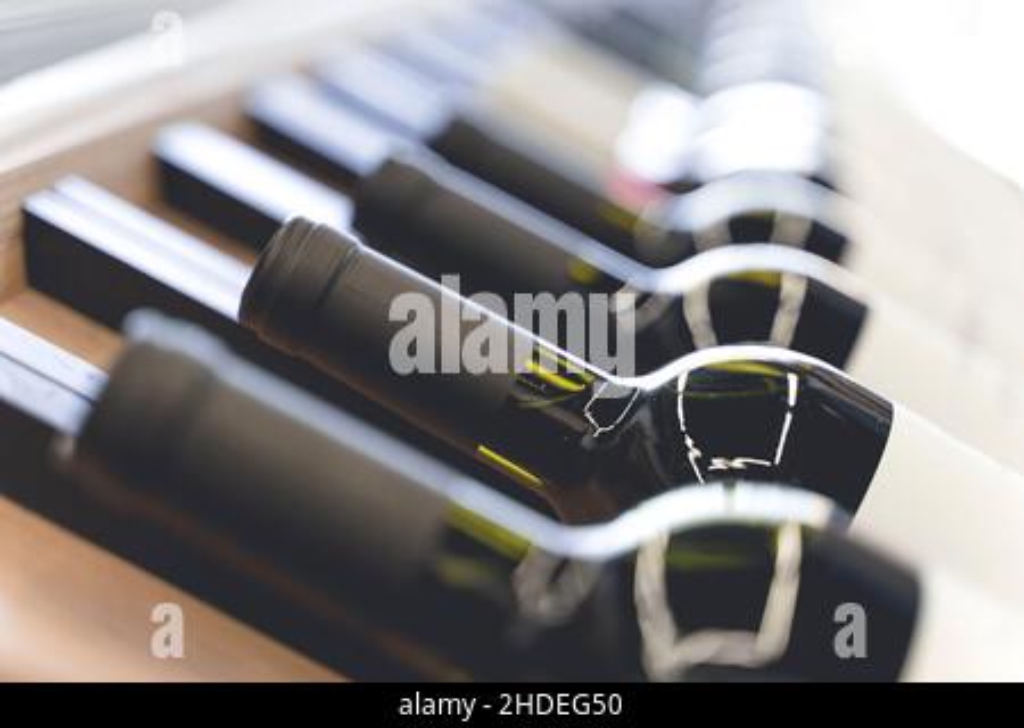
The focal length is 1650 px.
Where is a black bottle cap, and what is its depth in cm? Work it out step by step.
Location: (294, 280)
Opposite edges: (258, 333), (328, 228)
Apparent span = √((328 − 258)² + (333 − 228)²) = 126 px
Actual span ≈ 3.0 cm
Depth = focal length × actual span / apparent span = 1650 × 3.0 / 126 = 39.3 cm
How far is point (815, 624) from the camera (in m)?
0.378
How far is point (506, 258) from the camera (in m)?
0.461
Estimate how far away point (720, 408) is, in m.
0.434
